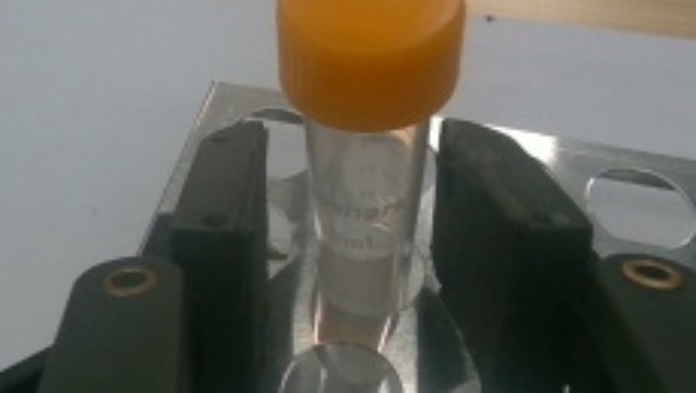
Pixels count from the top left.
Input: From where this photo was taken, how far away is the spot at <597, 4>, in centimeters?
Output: About 30.3 centimeters
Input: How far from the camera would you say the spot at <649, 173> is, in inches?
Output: About 5.1 inches
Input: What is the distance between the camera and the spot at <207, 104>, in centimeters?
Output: About 13.0 centimeters
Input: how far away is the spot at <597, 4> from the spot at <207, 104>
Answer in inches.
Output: About 9.2 inches
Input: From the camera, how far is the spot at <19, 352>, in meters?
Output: About 0.176 meters
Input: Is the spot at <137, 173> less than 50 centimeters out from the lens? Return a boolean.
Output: True
